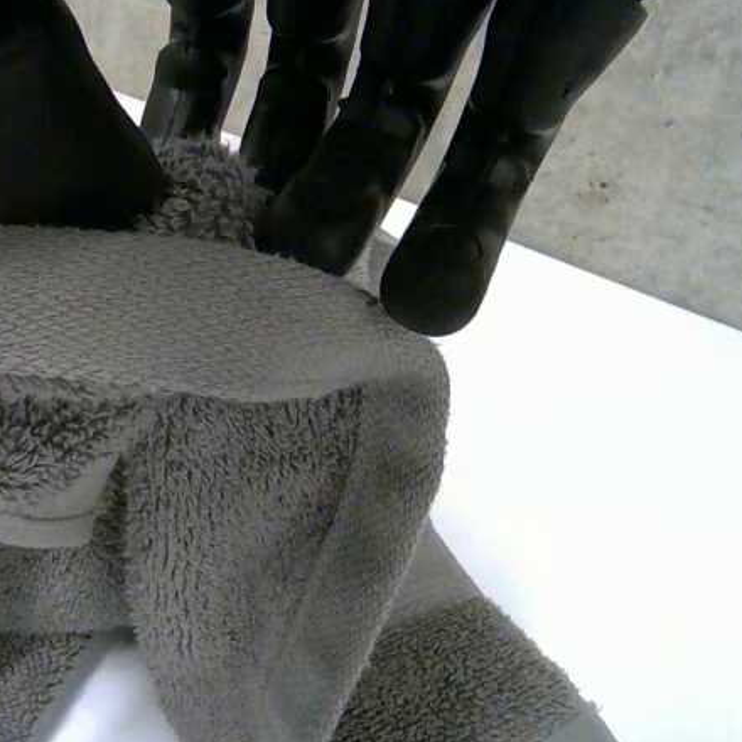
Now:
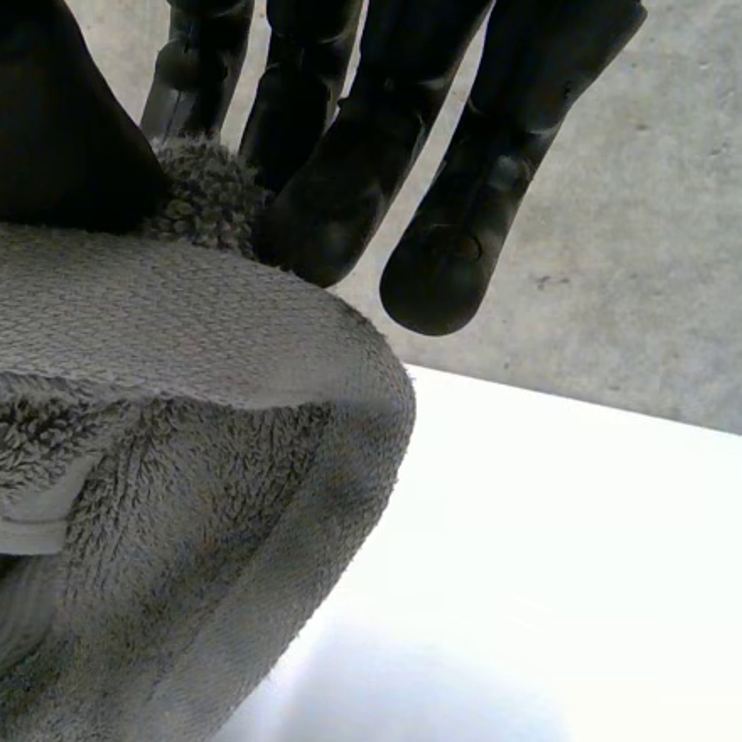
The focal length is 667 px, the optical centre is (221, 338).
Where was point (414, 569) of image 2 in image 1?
[677, 536]
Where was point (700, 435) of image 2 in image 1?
out of view
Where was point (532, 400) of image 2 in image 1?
out of view
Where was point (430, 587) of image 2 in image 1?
[698, 562]
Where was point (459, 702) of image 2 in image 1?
[733, 698]
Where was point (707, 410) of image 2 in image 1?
out of view
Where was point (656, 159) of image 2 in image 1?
out of view
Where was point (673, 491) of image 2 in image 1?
out of view
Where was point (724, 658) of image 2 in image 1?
out of view
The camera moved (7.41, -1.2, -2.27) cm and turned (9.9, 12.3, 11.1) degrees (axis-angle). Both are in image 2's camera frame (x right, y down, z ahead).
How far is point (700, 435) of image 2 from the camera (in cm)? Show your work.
Match in image 1: out of view, so can't triangulate
Depth by eye ≈ 56.3 cm
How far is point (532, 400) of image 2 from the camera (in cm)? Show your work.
Match in image 1: out of view, so can't triangulate
Depth by eye ≈ 61.1 cm
